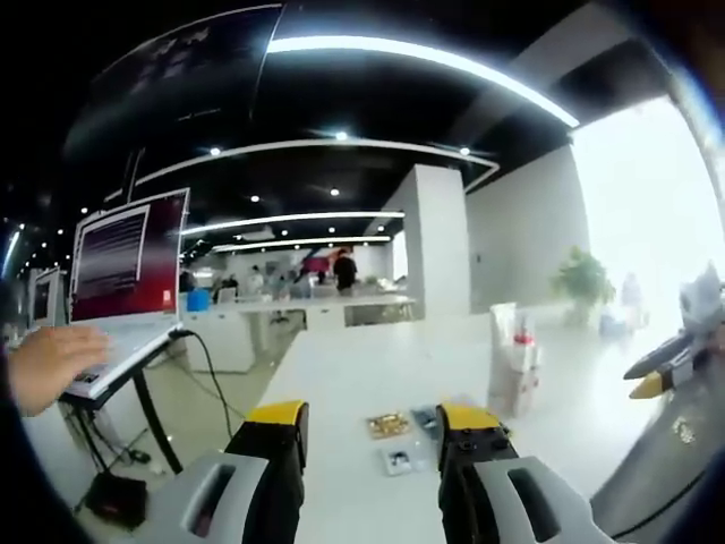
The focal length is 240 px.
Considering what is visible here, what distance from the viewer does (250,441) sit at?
2.65 inches

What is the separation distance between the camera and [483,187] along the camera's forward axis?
3.194 metres

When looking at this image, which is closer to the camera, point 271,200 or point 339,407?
point 339,407

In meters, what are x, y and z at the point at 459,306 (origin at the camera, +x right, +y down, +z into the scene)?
(1.098, 0.163, 2.931)

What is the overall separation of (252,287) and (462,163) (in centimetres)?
455.6

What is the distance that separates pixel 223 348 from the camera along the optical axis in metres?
2.318

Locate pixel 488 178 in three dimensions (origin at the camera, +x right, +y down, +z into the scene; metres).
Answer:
(1.715, -1.712, 2.974)

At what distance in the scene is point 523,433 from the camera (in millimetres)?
264

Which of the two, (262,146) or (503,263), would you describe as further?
(503,263)

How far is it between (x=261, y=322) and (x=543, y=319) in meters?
3.214

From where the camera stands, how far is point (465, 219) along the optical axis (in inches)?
114.07

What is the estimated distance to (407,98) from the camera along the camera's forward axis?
68.25 inches

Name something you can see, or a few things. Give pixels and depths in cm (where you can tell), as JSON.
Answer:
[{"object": "table", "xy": [351, 374], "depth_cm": 59.0}, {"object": "laptop", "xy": [125, 272]}]

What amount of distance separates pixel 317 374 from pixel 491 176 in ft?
11.596

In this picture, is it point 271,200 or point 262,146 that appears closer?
point 262,146

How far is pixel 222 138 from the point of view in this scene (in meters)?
1.995

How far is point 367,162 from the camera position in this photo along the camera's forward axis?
295.7cm

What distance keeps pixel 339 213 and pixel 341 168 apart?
1588 mm
